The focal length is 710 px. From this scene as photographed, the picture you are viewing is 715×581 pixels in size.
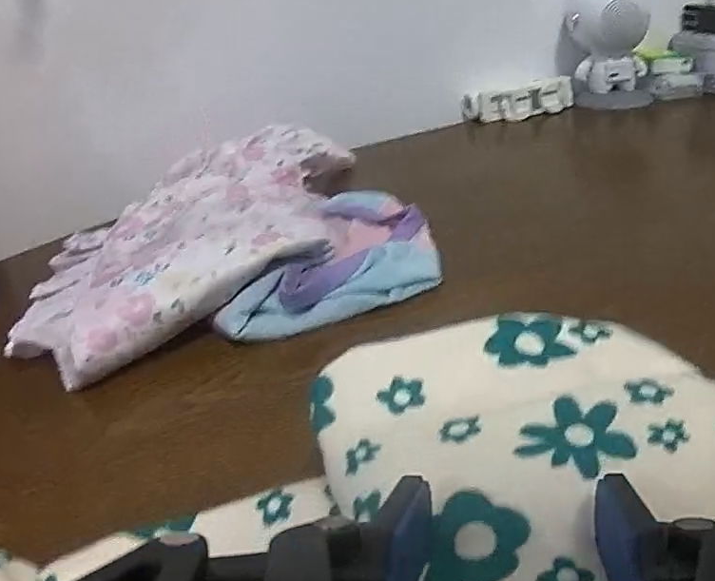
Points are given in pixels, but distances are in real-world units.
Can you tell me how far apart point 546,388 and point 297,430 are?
128 millimetres

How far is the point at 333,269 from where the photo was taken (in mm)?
382

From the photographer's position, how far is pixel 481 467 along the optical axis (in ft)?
0.564

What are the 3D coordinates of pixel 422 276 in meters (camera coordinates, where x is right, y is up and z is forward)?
(0.035, 0.008, 0.382)

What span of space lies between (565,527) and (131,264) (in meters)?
0.312

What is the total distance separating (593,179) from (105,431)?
0.372 meters

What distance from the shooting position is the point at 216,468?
28.3 centimetres

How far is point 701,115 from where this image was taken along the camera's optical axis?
2.000 feet

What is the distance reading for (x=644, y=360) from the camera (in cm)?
20.6

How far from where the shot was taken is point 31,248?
0.641 meters

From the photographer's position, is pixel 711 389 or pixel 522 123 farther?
pixel 522 123

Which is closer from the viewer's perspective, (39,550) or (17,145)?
(39,550)

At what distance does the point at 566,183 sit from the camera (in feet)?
1.620

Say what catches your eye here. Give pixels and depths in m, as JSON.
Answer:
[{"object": "brown table", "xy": [705, 230], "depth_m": 0.389}]

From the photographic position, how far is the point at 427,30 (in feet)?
2.186

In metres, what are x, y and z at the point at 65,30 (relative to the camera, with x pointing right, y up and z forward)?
(-0.276, 0.232, 0.577)

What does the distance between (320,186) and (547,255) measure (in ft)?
0.789

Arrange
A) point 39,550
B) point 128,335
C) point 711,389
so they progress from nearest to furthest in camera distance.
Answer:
point 711,389, point 39,550, point 128,335
